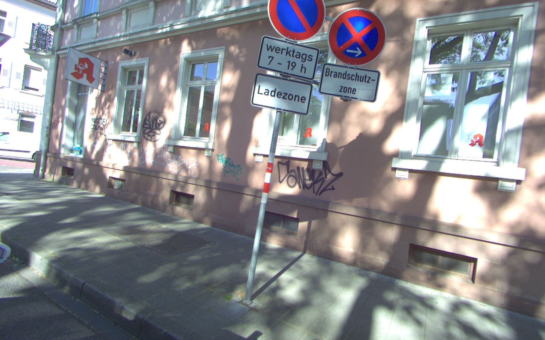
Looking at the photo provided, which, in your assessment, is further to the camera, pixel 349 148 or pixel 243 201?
pixel 243 201

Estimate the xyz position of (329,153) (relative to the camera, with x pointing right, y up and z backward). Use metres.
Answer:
(0.91, 0.38, -4.61)

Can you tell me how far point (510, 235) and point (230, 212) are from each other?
4277 millimetres

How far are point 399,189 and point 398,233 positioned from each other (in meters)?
0.61

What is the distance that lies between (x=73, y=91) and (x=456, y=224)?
36.6 feet

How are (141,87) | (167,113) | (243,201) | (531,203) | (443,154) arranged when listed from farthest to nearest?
(141,87) > (167,113) > (243,201) > (443,154) > (531,203)

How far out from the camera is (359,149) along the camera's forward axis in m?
4.40

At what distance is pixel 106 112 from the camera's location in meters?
8.01

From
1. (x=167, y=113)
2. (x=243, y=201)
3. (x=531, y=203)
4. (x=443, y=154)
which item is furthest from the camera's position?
(x=167, y=113)

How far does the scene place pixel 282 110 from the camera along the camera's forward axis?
2.75 meters

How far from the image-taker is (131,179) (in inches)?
281

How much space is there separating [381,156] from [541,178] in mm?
1822

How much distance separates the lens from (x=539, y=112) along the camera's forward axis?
11.0 feet

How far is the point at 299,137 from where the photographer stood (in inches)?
210

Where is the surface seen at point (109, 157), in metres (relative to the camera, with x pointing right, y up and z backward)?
(-4.59, 0.55, -7.84)

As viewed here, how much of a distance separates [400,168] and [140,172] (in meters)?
5.91

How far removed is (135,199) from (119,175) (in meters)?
0.95

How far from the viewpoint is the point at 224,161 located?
5728 mm

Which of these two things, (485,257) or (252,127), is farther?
(252,127)

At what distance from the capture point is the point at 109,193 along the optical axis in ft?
24.8

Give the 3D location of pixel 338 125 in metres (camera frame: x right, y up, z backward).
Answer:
(1.05, 0.82, -4.58)

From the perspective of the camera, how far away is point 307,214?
15.5ft

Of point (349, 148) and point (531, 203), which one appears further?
point (349, 148)
